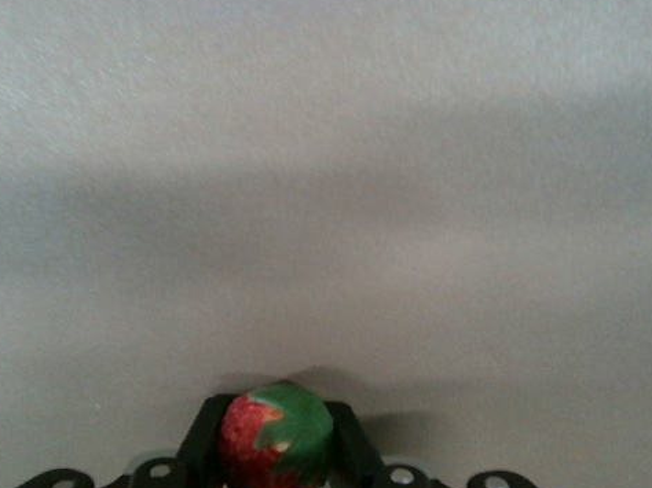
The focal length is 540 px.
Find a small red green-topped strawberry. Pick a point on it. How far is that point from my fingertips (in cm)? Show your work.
Where the fingertips would meet: at (280, 450), depth: about 16.4 cm
Small red green-topped strawberry: at (277, 428), depth: about 13.4 cm
Forward = object depth - fingertip depth = 13.4 - 16.4 = -3.0 cm
Right of the fingertips: about 0.1 cm
Down from the fingertips: about -1.7 cm
Total distance = sqrt(forward^2 + right^2 + down^2) = sqrt((-3.0)^2 + 0.1^2 + (-1.7)^2) = 3.4 cm
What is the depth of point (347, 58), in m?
0.130
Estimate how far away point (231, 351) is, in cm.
15.1
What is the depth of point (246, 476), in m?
0.132
